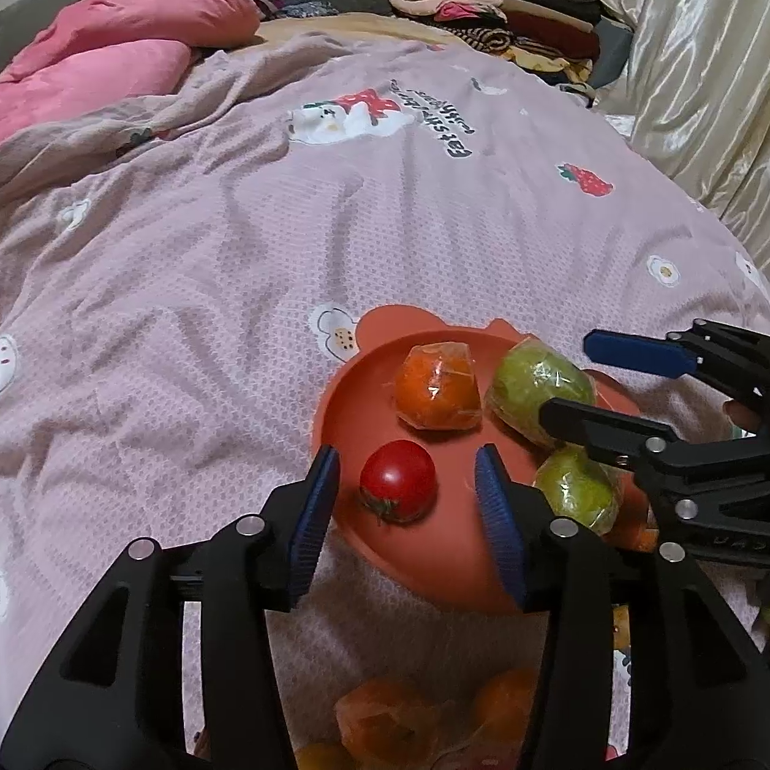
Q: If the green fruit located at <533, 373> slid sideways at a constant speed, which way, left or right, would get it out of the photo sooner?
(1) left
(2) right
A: 2
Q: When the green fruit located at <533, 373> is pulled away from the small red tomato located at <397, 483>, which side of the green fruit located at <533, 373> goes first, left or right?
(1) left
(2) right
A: 2
